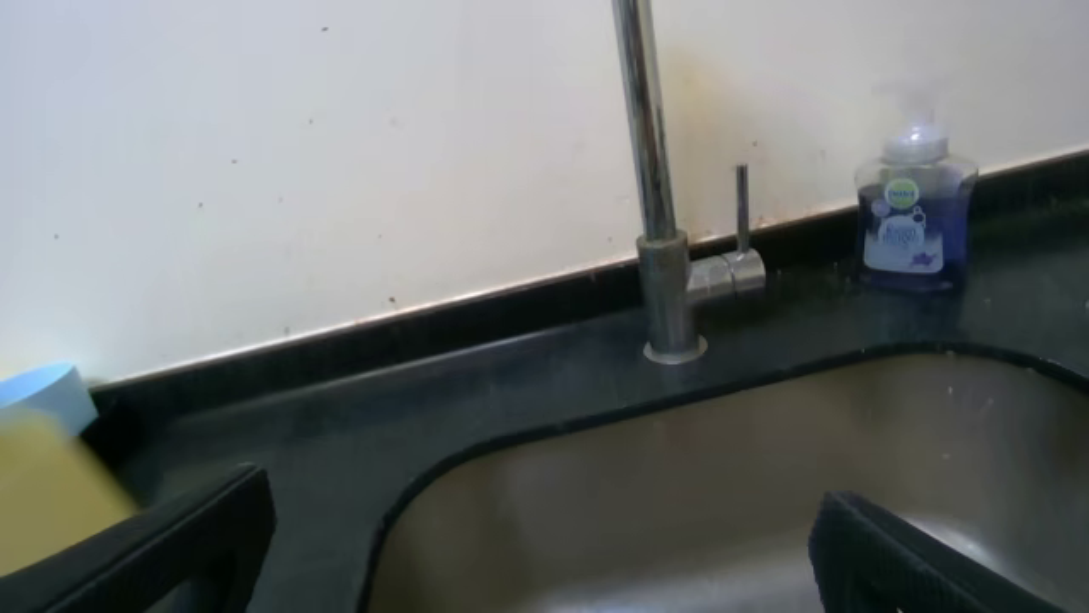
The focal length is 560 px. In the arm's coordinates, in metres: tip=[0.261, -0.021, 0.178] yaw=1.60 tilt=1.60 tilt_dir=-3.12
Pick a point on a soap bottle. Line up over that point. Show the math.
Soap bottle: at (914, 211)
Going straight down, the gripper lands: below the picture
Offset right in the picture ≈ 0.241 m
Offset up in the picture ≈ 0.312 m
Picture right, in the arm's axes = (cos(yaw), sin(yaw)) = (cos(1.60), sin(1.60)) = (-0.029, 1.000)
Picture up, in the arm's axes = (-sin(yaw), cos(yaw)) = (-1.000, -0.029)
Move = offset right × picture right + offset up × picture up = 0.241 × (-0.029, 1.000) + 0.312 × (-1.000, -0.029) = (-0.319, 0.232) m
Goal = tip + move = (0.261, -0.021) + (-0.319, 0.232) = (-0.058, 0.211) m
Length of the move = √((-0.319)² + 0.232²) = 0.394 m
Already lined up (within 0.02 m)? 0.394 ≥ 0.02, so no
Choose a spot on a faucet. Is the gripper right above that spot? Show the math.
Faucet: at (655, 171)
Going straight down, the gripper lands: below the picture
Offset right in the picture ≈ 0.064 m
Offset up in the picture ≈ 0.281 m
Picture right, in the arm's axes = (cos(yaw), sin(yaw)) = (cos(1.60), sin(1.60)) = (-0.029, 1.000)
Picture up, in the arm's axes = (-sin(yaw), cos(yaw)) = (-1.000, -0.029)
Move = offset right × picture right + offset up × picture up = 0.064 × (-0.029, 1.000) + 0.281 × (-1.000, -0.029) = (-0.283, 0.056) m
Goal = tip + move = (0.261, -0.021) + (-0.283, 0.056) = (-0.022, 0.035) m
Length of the move = √((-0.283)² + 0.056²) = 0.288 m
Lined up (within 0.02 m)? 0.288 ≥ 0.02, so no
